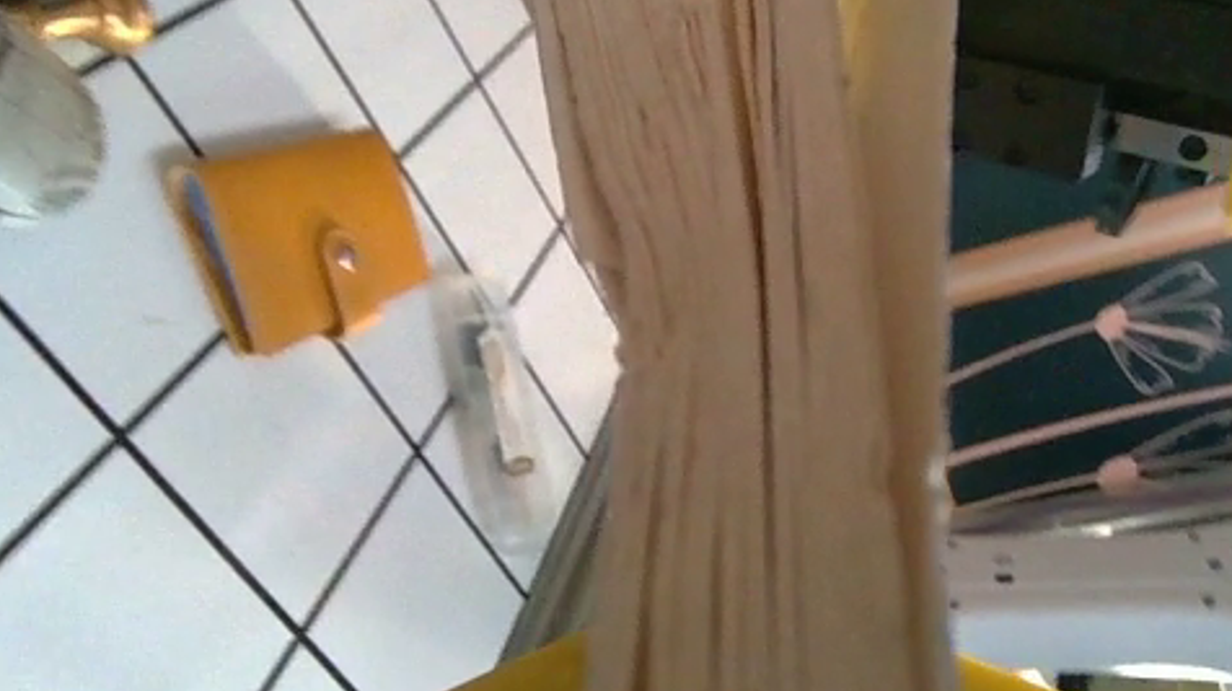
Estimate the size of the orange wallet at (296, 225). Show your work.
Real size ≈ 7.7 cm
Opposite edges: (274, 149), (329, 335)
Size in the image = sqrt((329 - 274)^2 + (335 - 149)^2) = 194 px
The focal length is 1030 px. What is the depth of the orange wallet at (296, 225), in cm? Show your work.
Depth = focal length * real size / size in the image = 1030 * 7.7 / 194 = 40.9 cm
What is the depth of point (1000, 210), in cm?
72.0
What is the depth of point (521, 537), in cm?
50.2
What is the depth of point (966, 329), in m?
0.777
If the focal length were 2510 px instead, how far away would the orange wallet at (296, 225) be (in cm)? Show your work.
Depth = focal length * real size / size in the image = 2510 * 7.7 / 194 = 99.6 cm
